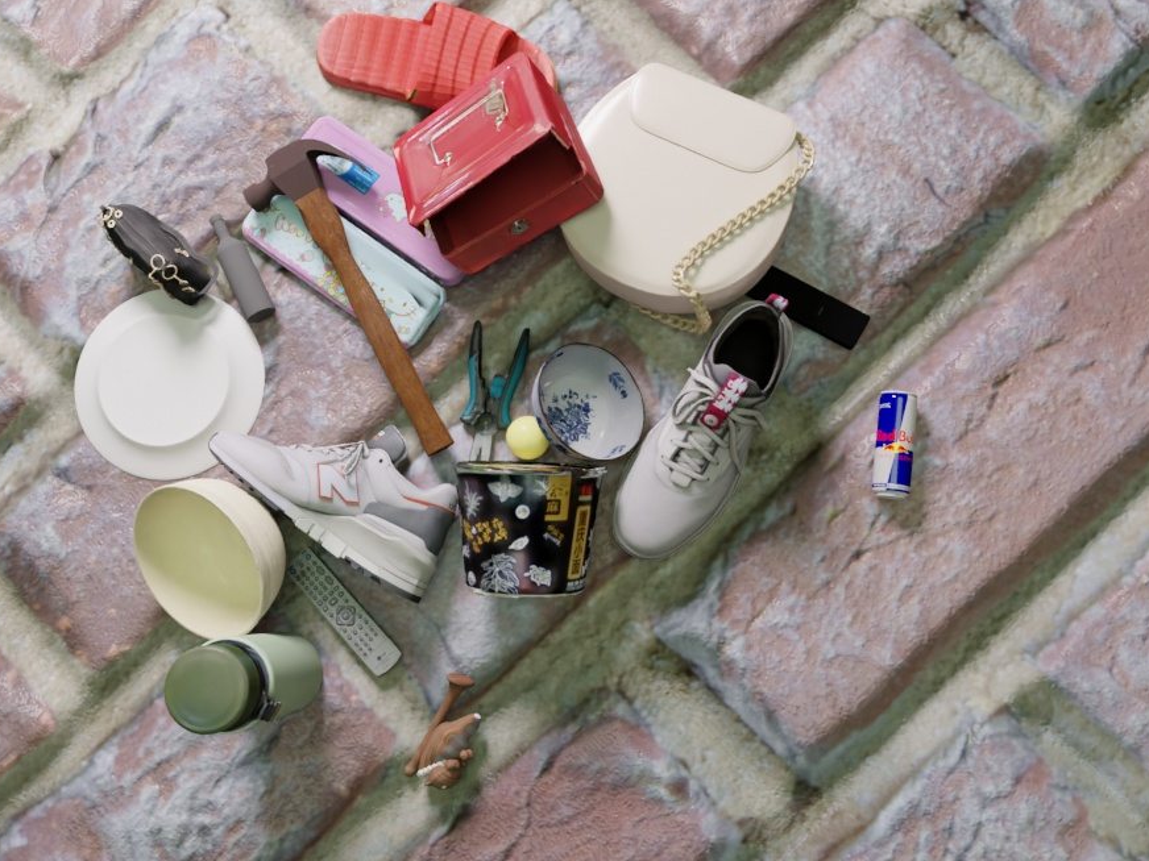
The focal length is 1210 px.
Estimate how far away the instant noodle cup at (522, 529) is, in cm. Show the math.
Edge pixels: (457, 502), (599, 502)
Real size across the line of sight ≈ 12.3 cm
Size in the image = 599 − 457 = 142 px
Distance from the camera = focal length × real size ÷ size in the image = 1210 × 12.3 ÷ 142 = 104.8 cm
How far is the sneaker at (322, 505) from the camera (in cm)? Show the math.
Edge pixels: (215, 434), (422, 597)
Real size across the line of sight ≈ 24.0 cm
Size in the image = √((422 − 215)² + (597 − 434)²) = 263 px
Distance from the camera = focal length × real size ÷ size in the image = 1210 × 24.0 ÷ 263 = 110.4 cm
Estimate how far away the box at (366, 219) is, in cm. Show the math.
Edge pixels: (248, 212), (423, 336)
Real size across the line of sight ≈ 20.7 cm
Size in the image = √((423 − 248)² + (336 − 212)²) = 214 px
Distance from the camera = focal length × real size ÷ size in the image = 1210 × 20.7 ÷ 214 = 117.0 cm
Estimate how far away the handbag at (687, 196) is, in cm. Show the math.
Edge pixels: (721, 87), (630, 303)
Real size across the line of sight ≈ 21.3 cm
Size in the image = √((721 − 630)² + (303 − 87)²) = 234 px
Distance from the camera = focal length × real size ÷ size in the image = 1210 × 21.3 ÷ 234 = 110.1 cm
